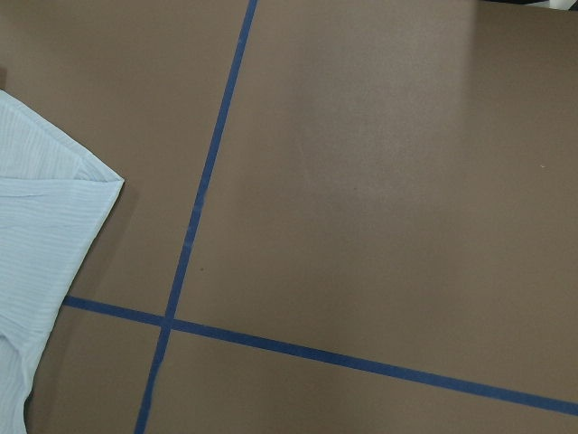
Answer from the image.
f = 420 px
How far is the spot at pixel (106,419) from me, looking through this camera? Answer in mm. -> 392
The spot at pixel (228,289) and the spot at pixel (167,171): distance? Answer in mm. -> 144
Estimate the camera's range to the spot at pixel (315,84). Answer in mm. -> 454
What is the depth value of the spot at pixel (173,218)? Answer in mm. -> 434
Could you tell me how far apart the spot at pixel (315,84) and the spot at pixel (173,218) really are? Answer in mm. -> 209
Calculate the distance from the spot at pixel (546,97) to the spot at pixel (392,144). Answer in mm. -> 164
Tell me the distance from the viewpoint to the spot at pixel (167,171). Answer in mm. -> 447
